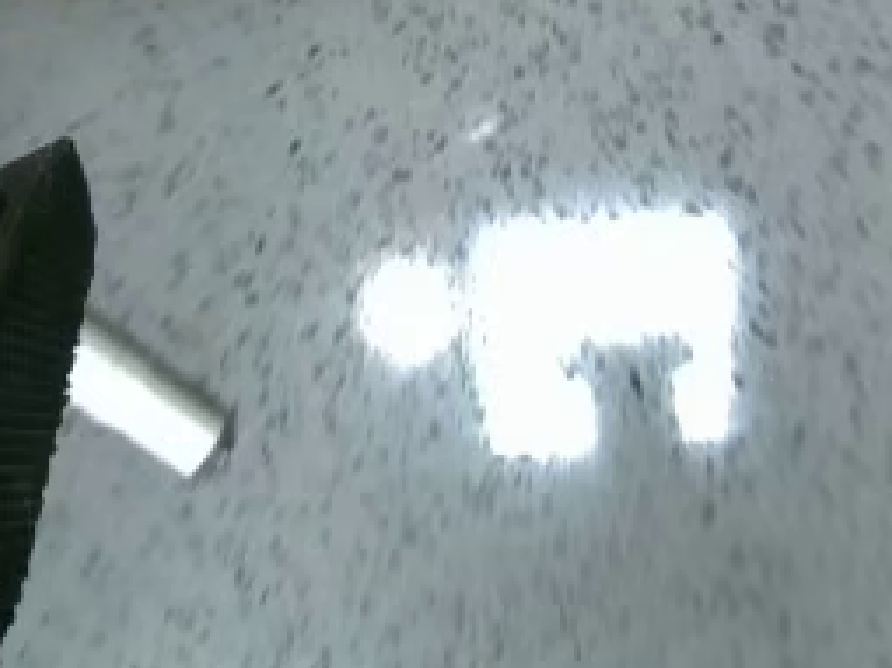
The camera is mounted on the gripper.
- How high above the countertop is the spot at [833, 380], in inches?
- It's 0.0in up.
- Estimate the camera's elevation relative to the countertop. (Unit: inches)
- The camera is at 10.3in.
